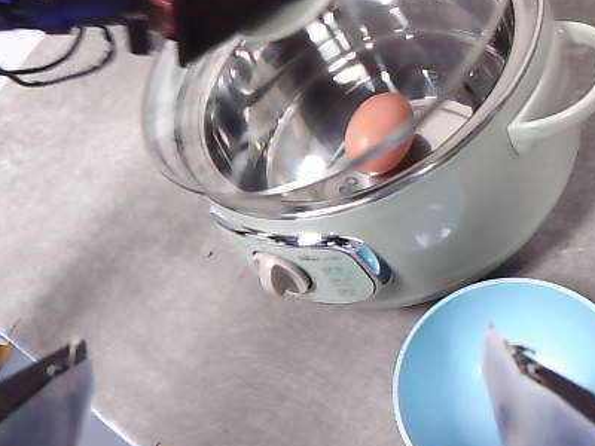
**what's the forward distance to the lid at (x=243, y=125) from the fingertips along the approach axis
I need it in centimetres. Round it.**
34 cm.

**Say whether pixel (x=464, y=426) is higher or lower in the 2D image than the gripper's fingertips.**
Lower.

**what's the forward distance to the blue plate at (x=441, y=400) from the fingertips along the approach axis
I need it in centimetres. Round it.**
20 cm.

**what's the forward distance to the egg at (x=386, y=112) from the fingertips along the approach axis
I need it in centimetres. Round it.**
30 cm.

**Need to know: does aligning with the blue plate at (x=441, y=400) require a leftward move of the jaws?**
No.

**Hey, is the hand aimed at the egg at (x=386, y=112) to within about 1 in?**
No.

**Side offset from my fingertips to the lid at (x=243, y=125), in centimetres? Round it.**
Left 3 cm.

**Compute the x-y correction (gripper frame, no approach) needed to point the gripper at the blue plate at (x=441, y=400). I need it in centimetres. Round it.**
Right 8 cm, down 15 cm.

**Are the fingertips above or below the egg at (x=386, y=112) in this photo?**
Below.

